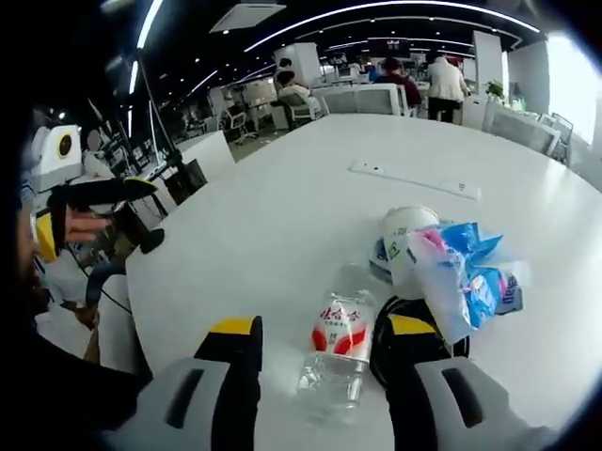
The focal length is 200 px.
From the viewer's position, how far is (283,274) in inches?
10.93

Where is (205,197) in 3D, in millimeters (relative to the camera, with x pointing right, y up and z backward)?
(-340, 96, -532)

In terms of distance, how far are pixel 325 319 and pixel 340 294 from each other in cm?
8.0

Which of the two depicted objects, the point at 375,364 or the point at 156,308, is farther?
the point at 156,308

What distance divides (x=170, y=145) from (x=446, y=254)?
1.013 meters

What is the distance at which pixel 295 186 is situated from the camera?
45.2 centimetres

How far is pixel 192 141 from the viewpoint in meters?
1.995

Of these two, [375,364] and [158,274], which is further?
[158,274]

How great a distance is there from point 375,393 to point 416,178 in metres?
0.397

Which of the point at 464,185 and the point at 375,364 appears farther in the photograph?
the point at 464,185

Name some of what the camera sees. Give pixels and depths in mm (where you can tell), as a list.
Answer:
- black cable coil (382,345)
- clear water bottle (339,346)
- white strip (414,178): 387 mm
- white table (254,217): 396 mm

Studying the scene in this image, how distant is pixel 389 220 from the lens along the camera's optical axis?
20.8cm

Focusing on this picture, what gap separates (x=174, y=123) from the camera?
3769 millimetres

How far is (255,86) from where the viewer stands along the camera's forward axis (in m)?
3.947

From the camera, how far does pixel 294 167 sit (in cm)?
53.2

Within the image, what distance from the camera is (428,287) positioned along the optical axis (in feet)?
0.429

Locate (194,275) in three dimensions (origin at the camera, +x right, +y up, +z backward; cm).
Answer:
(-22.5, -8.5, -30.7)

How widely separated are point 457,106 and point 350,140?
81.20 inches
